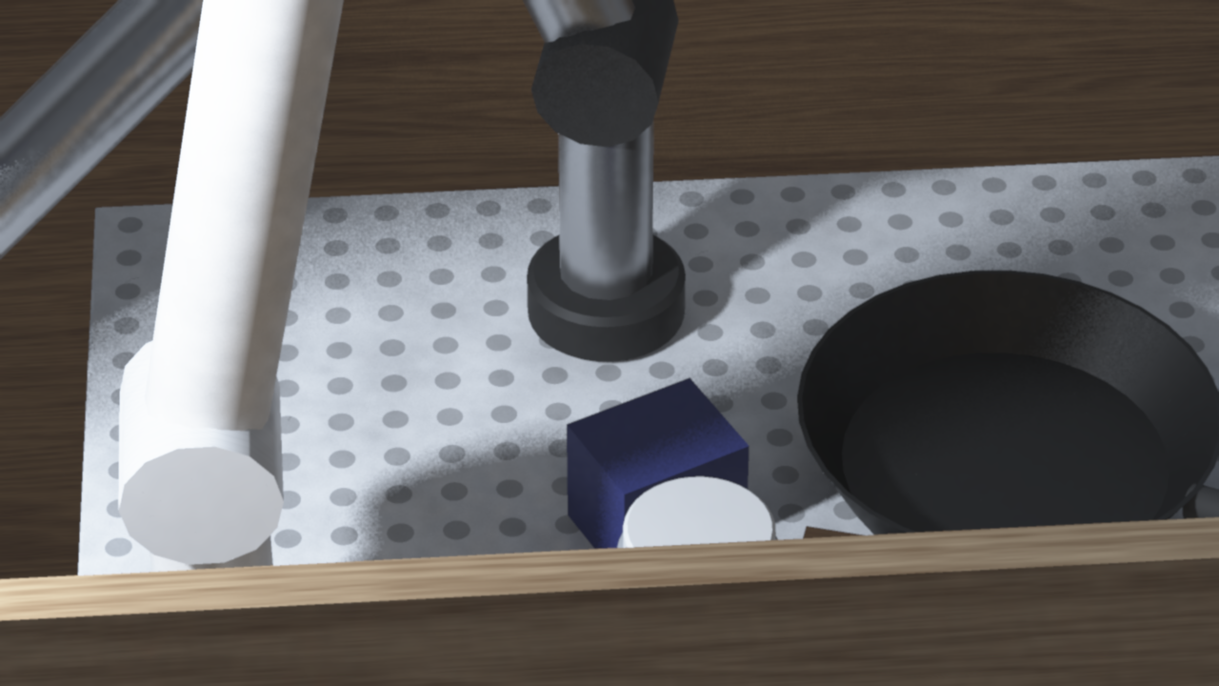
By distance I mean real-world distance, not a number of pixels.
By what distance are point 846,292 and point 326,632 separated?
1.00 meters

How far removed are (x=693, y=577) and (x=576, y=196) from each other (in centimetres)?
88.1

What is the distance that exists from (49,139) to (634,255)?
1.171 feet

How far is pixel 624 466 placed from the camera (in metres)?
2.06

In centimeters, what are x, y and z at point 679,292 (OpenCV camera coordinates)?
(4.1, -2.9, 223.2)

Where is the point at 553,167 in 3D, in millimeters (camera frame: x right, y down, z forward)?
(-53, -167, 3597)

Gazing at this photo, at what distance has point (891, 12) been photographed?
3.78 m

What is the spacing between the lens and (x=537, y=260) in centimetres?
224.9

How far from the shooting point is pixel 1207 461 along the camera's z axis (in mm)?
2109

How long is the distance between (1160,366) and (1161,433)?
40mm

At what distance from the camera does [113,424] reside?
219.3cm

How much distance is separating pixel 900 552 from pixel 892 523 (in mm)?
744

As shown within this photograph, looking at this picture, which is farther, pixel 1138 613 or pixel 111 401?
pixel 111 401

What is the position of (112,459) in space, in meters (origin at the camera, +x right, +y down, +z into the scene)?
(-0.284, 0.067, 2.171)

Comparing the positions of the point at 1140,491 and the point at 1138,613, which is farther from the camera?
the point at 1140,491

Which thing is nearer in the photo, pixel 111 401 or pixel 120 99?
pixel 120 99

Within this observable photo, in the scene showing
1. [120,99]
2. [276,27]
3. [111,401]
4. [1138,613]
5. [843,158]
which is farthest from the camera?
[843,158]

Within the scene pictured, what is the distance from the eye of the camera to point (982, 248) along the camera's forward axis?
2312 mm

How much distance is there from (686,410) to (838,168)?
152.1 centimetres

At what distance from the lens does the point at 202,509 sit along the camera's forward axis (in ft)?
6.19

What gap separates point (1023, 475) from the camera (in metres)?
2.15

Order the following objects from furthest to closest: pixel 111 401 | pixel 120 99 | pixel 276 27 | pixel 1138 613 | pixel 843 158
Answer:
pixel 843 158
pixel 111 401
pixel 120 99
pixel 276 27
pixel 1138 613

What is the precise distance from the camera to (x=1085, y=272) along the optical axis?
229.5 centimetres
